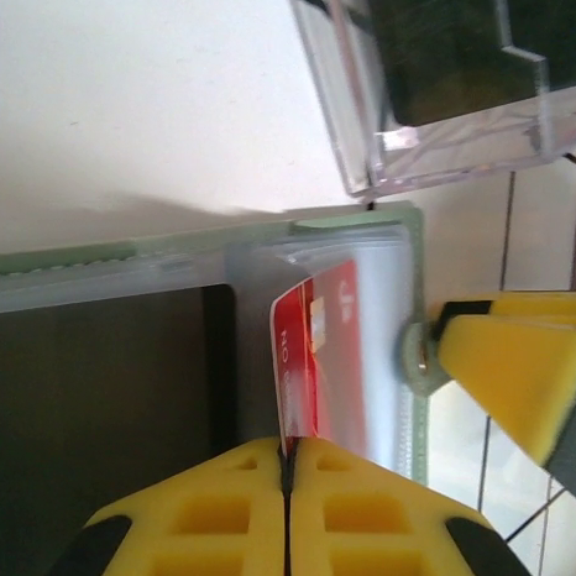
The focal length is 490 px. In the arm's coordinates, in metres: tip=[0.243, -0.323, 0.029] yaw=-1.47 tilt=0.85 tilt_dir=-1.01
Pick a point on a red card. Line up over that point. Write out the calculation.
Red card: pixel (320, 356)
Where the gripper would land: (226, 433)
Offset right in the picture ≈ 0.023 m
Offset up in the picture ≈ 0.014 m
Picture right, in the arm's axes = (cos(yaw), sin(yaw)) = (cos(-1.47), sin(-1.47)) = (0.101, -0.995)
Picture up, in the arm's axes = (-sin(yaw), cos(yaw)) = (0.995, 0.101)
Move = offset right × picture right + offset up × picture up = 0.023 × (0.101, -0.995) + 0.014 × (0.995, 0.101) = (0.016, -0.021) m
New position = tip + move = (0.243, -0.323) + (0.016, -0.021) = (0.259, -0.344) m
Distance to move = √(0.016² + (-0.021)²) = 0.026 m
Lined up to begin with (within 0.02 m)? 0.026 ≥ 0.02, so no
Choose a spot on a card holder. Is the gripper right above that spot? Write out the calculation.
Card holder: pixel (135, 255)
Where the gripper would land: (226, 433)
Offset right in the picture ≈ -0.018 m
Offset up in the picture ≈ 0.039 m
Picture right, in the arm's axes = (cos(yaw), sin(yaw)) = (cos(-1.47), sin(-1.47)) = (0.101, -0.995)
Picture up, in the arm's axes = (-sin(yaw), cos(yaw)) = (0.995, 0.101)
Move = offset right × picture right + offset up × picture up = -0.018 × (0.101, -0.995) + 0.039 × (0.995, 0.101) = (0.037, 0.022) m
New position = tip + move = (0.243, -0.323) + (0.037, 0.022) = (0.280, -0.301) m
Distance to move = √(0.037² + 0.022²) = 0.043 m
Lined up (within 0.02 m)? 0.043 ≥ 0.02, so no
